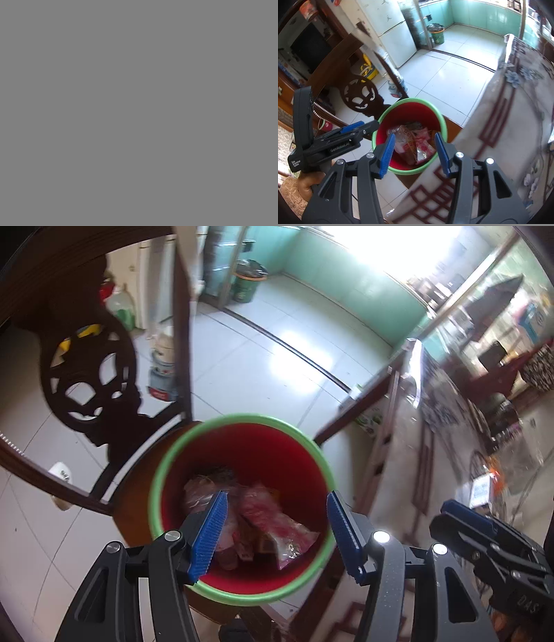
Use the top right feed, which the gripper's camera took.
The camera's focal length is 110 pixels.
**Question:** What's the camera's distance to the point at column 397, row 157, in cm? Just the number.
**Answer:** 39.2

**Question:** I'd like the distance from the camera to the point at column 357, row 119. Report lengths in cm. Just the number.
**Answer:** 134.7

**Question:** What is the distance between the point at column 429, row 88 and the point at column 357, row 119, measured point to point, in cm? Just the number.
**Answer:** 107.7

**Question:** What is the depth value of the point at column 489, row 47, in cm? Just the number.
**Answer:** 123.6

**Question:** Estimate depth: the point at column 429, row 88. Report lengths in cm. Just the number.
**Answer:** 120.4

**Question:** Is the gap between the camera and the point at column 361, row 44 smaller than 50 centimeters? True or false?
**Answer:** True.

